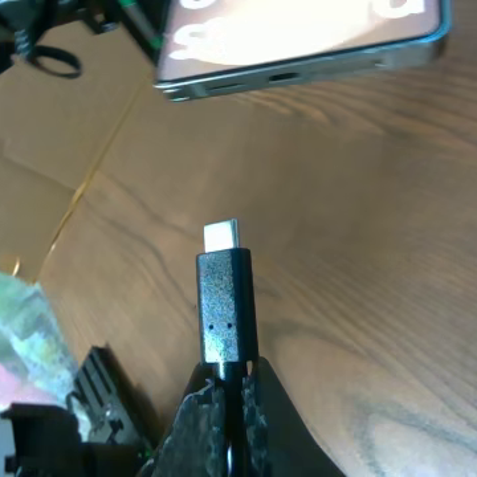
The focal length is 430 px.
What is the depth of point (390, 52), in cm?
10.2
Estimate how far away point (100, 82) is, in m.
0.819
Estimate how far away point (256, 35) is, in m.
0.117
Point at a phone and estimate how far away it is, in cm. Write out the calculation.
Position in the image: (243, 45)
Edges: (162, 50), (440, 50)
Span in the image = 440 - 162 = 278 px
Real span ≈ 7.6 cm
Depth = focal length * real span / span in the image = 430 * 7.6 / 278 = 11.8 cm
